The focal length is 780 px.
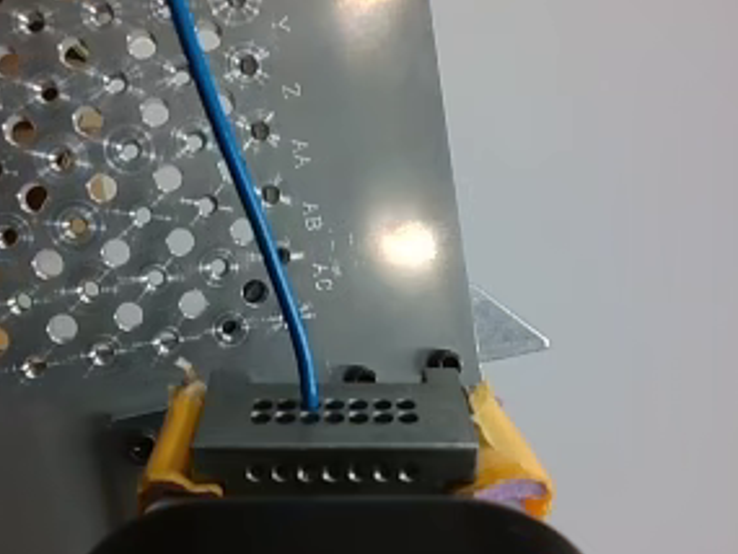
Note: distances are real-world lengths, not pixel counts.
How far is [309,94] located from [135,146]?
0.057 meters

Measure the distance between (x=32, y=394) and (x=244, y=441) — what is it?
5.74 inches

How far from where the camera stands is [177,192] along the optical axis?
0.240 meters

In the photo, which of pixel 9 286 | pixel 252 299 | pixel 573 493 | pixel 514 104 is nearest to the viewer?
pixel 9 286

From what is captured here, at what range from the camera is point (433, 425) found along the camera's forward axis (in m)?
0.120

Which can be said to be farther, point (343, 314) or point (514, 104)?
point (514, 104)

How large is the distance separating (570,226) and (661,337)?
0.063 metres

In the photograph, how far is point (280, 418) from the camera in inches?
4.74

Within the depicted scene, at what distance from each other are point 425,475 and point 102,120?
6.53 inches

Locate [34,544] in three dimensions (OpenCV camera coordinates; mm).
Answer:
(-104, 84, 236)

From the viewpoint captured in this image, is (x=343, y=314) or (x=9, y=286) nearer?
(x=9, y=286)

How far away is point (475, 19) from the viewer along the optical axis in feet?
0.941

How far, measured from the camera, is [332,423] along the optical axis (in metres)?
0.121

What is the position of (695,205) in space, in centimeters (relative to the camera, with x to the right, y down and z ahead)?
(13.0, -2.8, 32.2)

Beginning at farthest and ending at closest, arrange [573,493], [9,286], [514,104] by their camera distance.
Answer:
[573,493]
[514,104]
[9,286]

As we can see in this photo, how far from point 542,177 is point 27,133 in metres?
0.183

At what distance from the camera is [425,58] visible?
25.9cm

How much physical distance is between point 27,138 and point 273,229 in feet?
0.256

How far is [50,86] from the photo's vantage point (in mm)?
229

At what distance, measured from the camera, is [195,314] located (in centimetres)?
24.3

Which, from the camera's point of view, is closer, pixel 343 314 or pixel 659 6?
pixel 343 314

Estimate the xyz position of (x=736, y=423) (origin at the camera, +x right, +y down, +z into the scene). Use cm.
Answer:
(15.6, 6.2, 34.0)

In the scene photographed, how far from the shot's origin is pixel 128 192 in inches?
9.31
